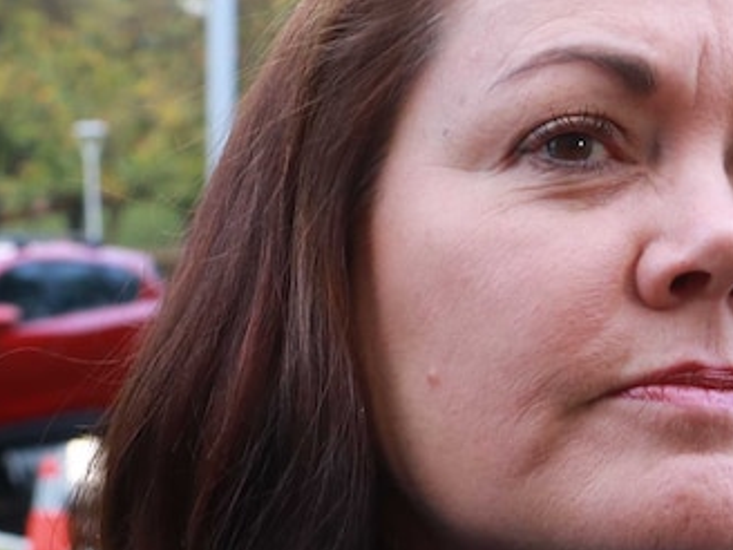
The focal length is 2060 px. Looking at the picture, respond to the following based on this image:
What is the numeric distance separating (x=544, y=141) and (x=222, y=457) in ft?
0.98

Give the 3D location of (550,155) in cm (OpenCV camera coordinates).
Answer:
(12, -8, 136)

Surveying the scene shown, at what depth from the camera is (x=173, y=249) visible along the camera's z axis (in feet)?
5.55

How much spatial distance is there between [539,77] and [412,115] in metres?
0.09

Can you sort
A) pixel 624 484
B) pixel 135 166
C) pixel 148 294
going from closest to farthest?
pixel 624 484 → pixel 148 294 → pixel 135 166

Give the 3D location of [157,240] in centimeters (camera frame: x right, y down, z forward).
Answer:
(-24, -4, 240)

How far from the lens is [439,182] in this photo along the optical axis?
1377 millimetres

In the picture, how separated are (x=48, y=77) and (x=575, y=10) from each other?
124 feet

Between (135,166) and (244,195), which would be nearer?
(244,195)

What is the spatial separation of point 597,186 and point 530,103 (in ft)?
0.24

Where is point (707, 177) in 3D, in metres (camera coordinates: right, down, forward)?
(0.23, -0.07, 1.37)

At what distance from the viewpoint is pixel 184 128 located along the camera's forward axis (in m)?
31.9

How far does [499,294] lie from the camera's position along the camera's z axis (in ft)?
4.30

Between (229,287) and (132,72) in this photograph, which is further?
(132,72)

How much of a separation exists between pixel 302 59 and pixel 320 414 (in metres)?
0.27

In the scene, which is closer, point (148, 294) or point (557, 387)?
point (557, 387)

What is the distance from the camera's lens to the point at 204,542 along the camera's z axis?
1.40 meters

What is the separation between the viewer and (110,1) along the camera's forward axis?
124 ft

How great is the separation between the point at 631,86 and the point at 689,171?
0.07 meters

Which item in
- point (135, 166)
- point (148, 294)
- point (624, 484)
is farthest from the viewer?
point (135, 166)

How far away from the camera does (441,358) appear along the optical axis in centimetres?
133

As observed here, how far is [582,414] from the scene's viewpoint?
1284 millimetres

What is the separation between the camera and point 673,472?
1274mm
